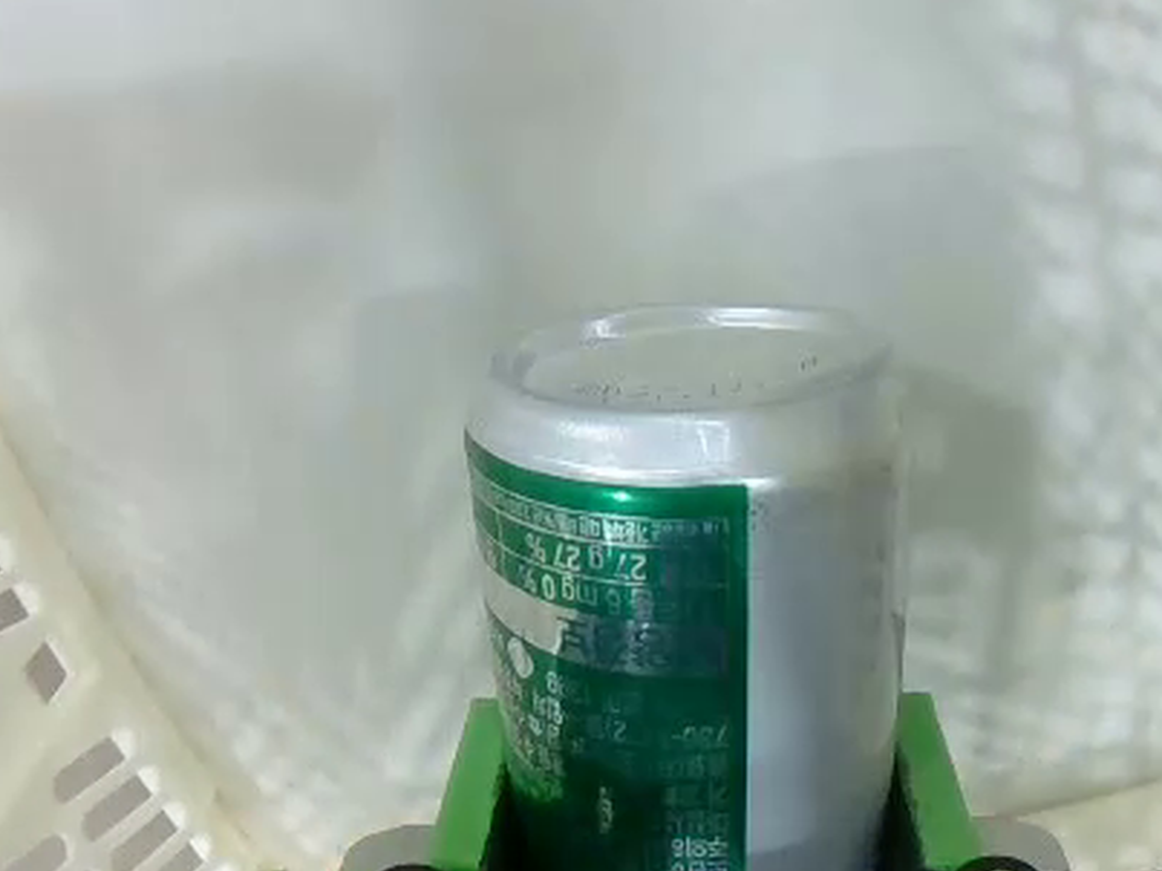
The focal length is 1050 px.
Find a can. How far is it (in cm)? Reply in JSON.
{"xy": [687, 468], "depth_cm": 9.7}
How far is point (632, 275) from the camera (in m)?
0.162
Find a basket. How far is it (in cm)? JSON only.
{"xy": [160, 116], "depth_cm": 15.5}
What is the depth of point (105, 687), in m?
0.201
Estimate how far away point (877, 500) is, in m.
0.104
